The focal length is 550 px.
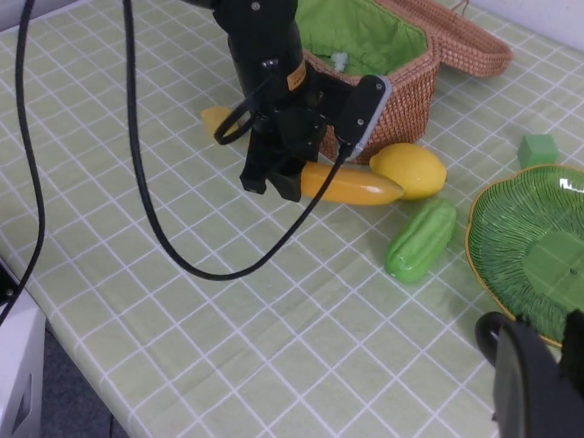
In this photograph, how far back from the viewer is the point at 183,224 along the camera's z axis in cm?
65.1

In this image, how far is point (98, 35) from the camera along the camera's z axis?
3.014 ft

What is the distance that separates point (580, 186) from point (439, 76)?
28.5 centimetres

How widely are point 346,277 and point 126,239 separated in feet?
0.830

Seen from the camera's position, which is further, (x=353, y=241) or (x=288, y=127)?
(x=353, y=241)

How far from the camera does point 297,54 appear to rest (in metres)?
0.461

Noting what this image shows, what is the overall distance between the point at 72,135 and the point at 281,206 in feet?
1.016

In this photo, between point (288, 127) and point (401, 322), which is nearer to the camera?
point (288, 127)

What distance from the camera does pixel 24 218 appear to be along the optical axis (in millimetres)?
669

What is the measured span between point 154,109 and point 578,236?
0.575 metres

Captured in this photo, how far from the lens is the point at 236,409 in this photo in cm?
50.7

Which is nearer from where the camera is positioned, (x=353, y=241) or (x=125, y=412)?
(x=125, y=412)

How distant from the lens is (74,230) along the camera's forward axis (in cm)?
65.4

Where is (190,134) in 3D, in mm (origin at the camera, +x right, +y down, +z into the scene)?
(-136, -114, 755)

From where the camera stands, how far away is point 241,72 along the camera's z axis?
1.539 feet

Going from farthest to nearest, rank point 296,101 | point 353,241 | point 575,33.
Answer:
point 575,33
point 353,241
point 296,101

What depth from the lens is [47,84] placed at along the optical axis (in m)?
0.838

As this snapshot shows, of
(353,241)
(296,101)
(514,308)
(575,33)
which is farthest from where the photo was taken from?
(575,33)

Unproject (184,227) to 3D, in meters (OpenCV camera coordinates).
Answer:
(-0.123, 0.010, 0.648)

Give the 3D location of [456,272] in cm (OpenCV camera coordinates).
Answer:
(18.0, 5.8, 59.1)

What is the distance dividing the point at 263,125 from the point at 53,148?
0.372 meters

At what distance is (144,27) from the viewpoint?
3.054 feet

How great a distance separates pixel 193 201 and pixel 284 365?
243mm
